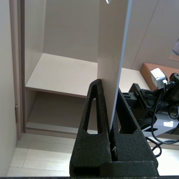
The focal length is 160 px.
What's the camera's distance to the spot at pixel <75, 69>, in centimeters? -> 112.9 centimeters from the camera.
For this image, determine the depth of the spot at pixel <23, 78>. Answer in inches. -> Maybe 32.6 inches.
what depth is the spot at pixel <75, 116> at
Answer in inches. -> I'd estimate 48.5 inches.
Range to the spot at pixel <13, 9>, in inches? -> About 24.0 inches.
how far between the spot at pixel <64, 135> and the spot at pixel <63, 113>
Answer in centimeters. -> About 17.8 centimeters.
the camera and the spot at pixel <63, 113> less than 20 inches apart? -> No
